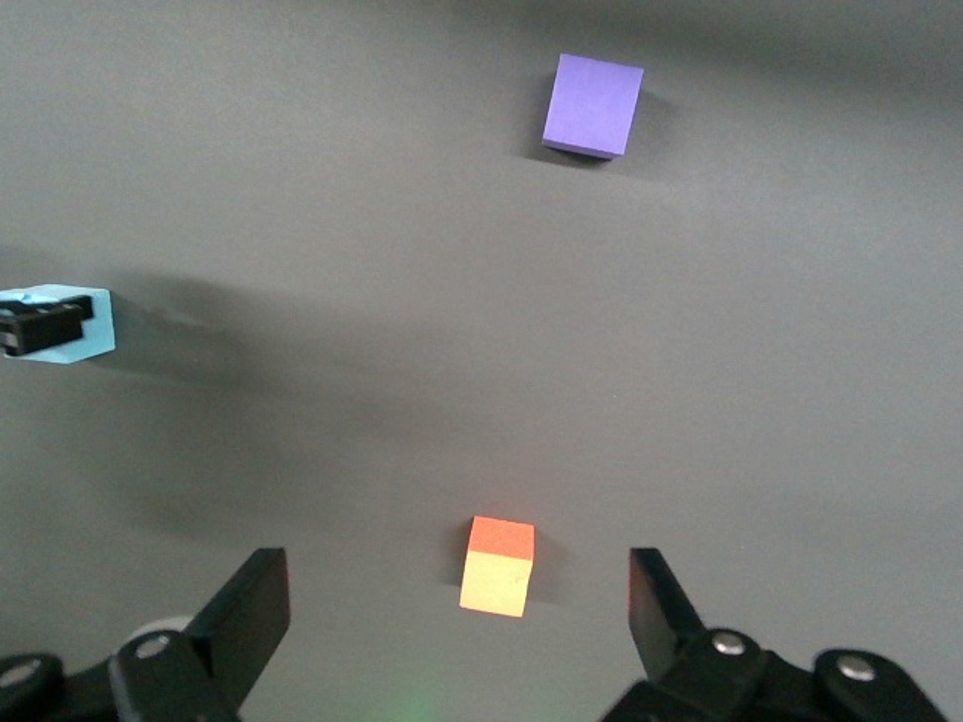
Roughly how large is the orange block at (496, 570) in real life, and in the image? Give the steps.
True size ~ 8.4 cm
Edge pixels: (490, 612), (505, 521)
Apparent size = sqrt((505 - 490)**2 + (612 - 521)**2) = 92 px
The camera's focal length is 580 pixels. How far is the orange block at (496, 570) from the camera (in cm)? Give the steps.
Depth = focal length * true size / apparent size = 580 * 8.4 / 92 = 53.0 cm
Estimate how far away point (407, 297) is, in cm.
53.3
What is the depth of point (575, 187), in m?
0.50
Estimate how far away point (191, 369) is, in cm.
56.8
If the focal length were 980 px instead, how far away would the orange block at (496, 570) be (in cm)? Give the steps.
Depth = focal length * true size / apparent size = 980 * 8.4 / 92 = 89.5 cm
